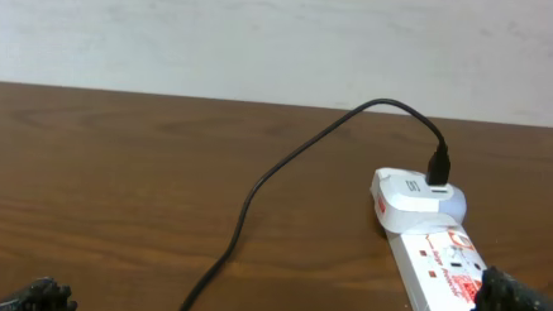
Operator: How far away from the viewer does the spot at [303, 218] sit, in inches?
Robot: about 15.3 in
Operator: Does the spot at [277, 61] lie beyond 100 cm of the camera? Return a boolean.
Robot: false
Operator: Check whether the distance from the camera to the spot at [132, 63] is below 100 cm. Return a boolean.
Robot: true
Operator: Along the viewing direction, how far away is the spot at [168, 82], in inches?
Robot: about 23.7 in
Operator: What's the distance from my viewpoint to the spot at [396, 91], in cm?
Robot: about 61.2 cm
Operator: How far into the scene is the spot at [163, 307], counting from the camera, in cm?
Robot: about 28.4 cm
